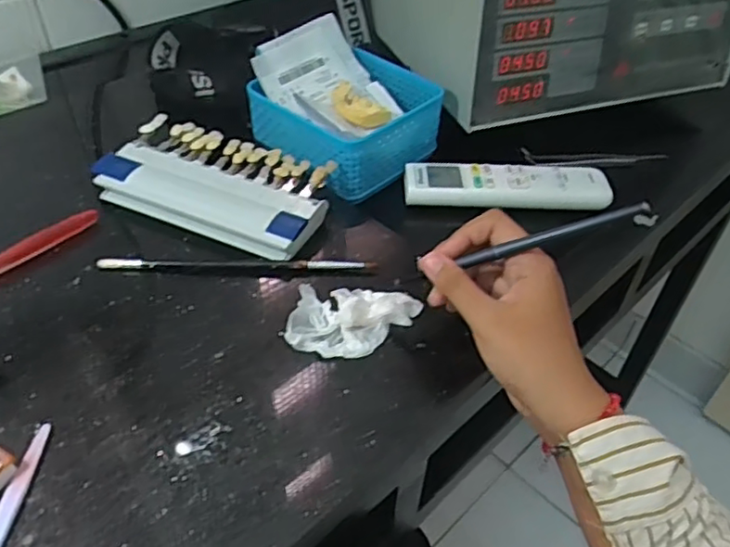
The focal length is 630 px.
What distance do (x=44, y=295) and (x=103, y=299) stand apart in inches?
1.47

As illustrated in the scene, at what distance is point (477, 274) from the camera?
39.6 centimetres

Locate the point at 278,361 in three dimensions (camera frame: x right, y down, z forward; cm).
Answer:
(-5.2, 5.3, 38.5)

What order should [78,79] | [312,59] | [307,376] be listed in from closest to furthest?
[307,376], [312,59], [78,79]

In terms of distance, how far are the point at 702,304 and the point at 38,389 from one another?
1132mm

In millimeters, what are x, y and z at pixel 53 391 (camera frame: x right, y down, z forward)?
(-175, 67, 367)

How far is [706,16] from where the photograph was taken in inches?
23.33

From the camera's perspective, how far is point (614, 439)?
1.072ft

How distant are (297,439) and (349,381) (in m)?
0.049

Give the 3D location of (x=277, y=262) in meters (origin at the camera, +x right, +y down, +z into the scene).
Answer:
(-0.059, -0.007, 0.436)

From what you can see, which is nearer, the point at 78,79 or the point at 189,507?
the point at 189,507

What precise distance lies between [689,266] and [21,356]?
0.786m

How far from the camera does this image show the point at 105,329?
0.400 m

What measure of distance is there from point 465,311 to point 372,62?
0.327m

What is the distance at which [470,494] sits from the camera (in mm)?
1060

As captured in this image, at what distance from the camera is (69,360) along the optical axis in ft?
1.256

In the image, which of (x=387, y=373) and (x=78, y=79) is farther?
(x=78, y=79)

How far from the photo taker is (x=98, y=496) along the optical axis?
0.323 meters

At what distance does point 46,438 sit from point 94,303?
0.098m

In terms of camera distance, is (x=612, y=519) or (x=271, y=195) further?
(x=271, y=195)

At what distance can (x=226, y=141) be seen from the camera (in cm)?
51.3

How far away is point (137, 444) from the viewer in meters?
0.344

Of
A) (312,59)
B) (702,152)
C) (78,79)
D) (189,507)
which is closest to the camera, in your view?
(189,507)
